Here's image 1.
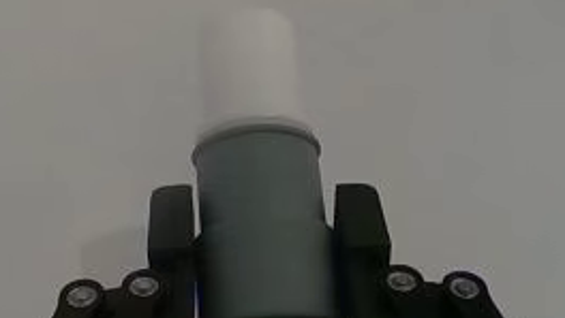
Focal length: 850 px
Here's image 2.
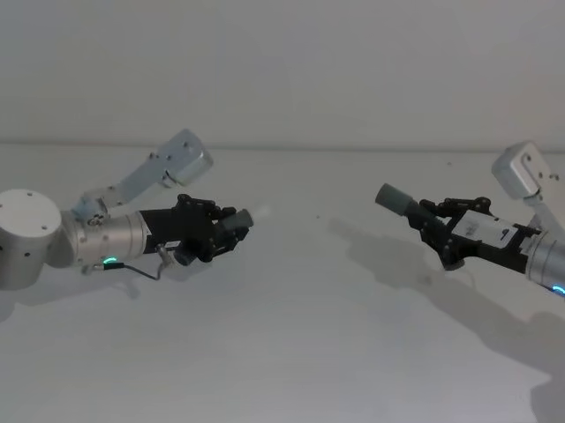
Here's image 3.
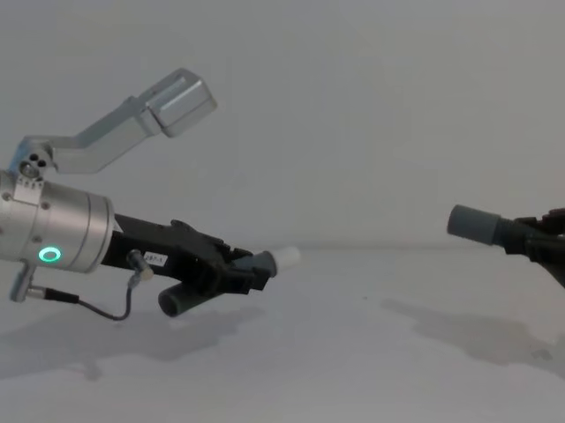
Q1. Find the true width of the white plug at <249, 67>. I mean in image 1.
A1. 0.021 m

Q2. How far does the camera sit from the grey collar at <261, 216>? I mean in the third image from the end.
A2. 0.150 m

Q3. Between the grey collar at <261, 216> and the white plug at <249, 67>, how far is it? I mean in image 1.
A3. 0.037 m

